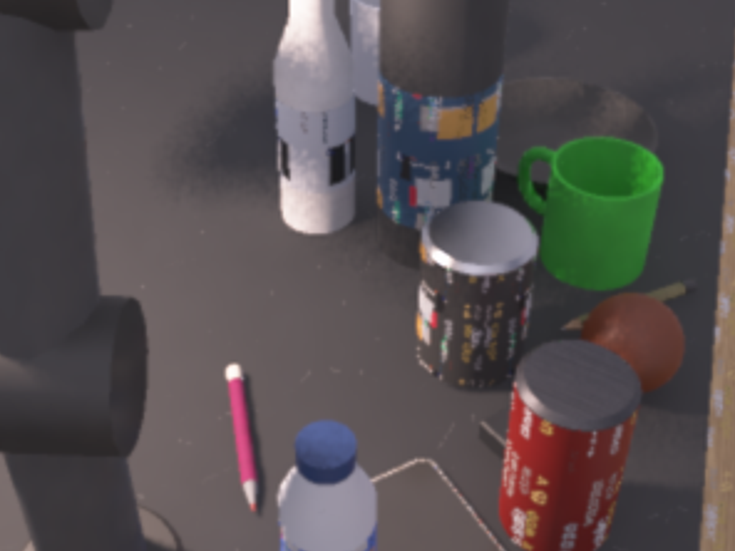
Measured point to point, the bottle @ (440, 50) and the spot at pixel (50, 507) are 15.0 inches apart.
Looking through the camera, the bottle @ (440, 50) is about 28.0 inches away.
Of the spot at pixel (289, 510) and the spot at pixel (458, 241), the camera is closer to the spot at pixel (289, 510).
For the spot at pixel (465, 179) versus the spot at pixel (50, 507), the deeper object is the spot at pixel (465, 179).
